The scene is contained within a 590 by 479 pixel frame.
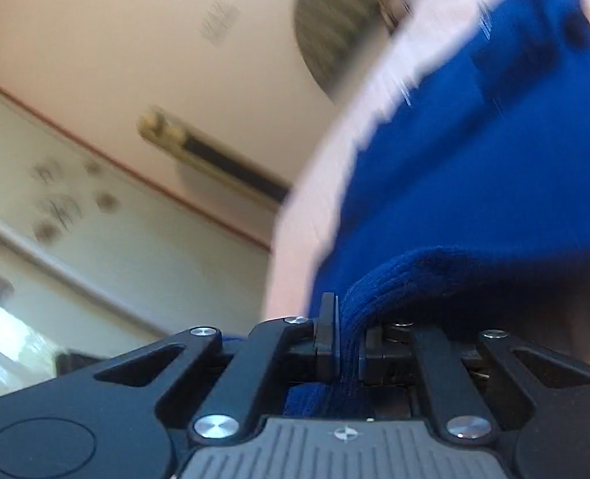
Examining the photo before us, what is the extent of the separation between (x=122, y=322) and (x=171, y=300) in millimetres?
211

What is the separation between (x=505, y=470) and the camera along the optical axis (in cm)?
4.6

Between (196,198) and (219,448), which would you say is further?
(196,198)

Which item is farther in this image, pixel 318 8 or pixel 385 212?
pixel 318 8

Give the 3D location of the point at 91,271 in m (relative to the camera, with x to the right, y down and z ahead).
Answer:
(-0.625, 0.108, 1.209)

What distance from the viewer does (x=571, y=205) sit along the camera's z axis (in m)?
0.184

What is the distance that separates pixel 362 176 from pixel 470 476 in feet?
1.636

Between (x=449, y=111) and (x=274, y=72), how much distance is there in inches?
55.21

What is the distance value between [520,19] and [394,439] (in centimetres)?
39.2

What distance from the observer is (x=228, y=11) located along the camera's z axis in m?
1.566

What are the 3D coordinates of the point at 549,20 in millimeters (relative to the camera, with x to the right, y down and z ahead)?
(207, -178, 274)

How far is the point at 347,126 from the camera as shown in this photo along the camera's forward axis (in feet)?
2.745

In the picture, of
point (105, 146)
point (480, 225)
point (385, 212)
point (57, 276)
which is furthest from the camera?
point (105, 146)

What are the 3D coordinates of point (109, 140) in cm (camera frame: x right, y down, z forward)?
(-83.6, -42.3, 175.4)

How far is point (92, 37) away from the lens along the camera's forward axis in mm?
1577

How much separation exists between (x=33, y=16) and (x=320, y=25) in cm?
135.0

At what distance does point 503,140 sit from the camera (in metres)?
0.280

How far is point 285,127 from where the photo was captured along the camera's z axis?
1.752 m

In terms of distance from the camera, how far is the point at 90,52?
1.602 metres

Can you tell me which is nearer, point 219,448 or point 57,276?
point 219,448

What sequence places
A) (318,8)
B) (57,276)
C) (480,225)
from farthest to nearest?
(318,8) > (57,276) > (480,225)

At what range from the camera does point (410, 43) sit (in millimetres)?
707

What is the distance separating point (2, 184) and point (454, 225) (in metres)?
1.479
